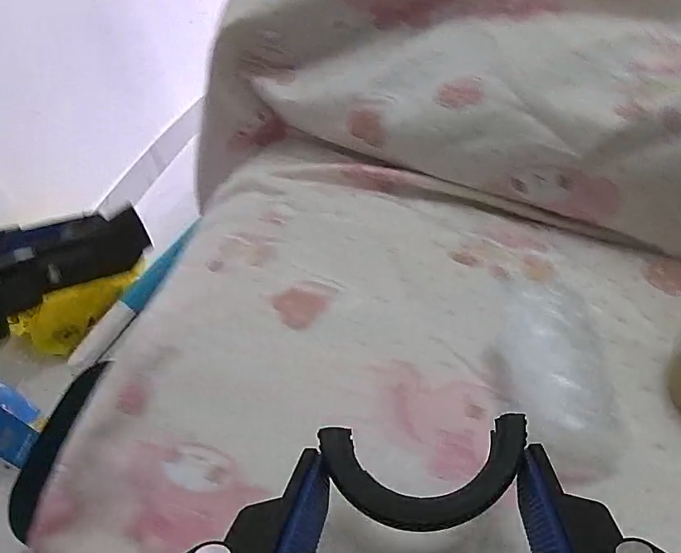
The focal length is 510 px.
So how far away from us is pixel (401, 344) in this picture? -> I'd estimate 20.1 cm.
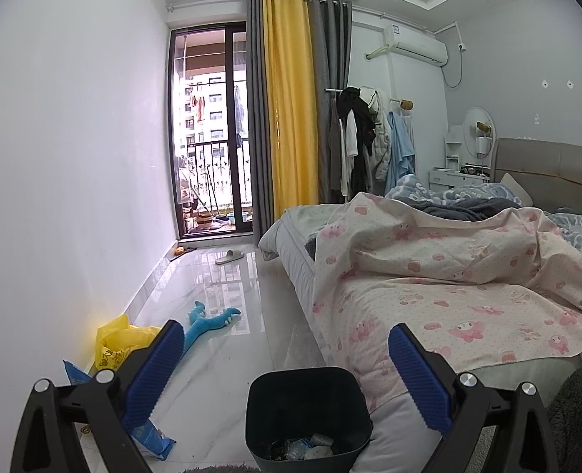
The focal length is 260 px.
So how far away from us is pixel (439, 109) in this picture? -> I'd estimate 235.0 cm.
